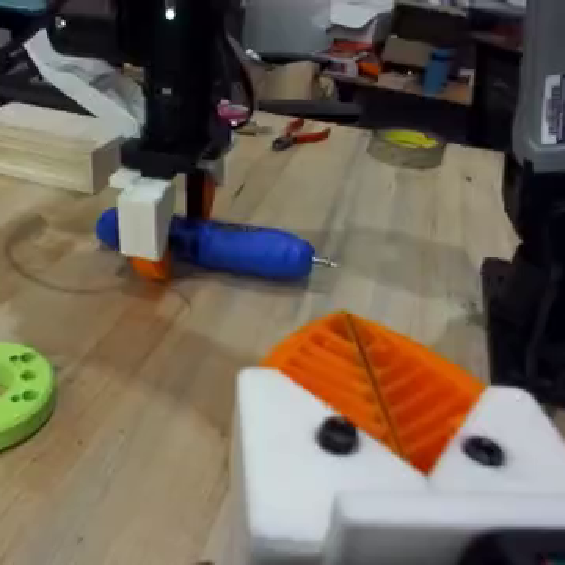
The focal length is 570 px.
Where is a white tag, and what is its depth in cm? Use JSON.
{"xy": [557, 107], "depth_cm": 36.8}
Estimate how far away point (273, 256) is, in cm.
50.1
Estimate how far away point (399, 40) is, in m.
2.260
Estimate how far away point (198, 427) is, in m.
0.373
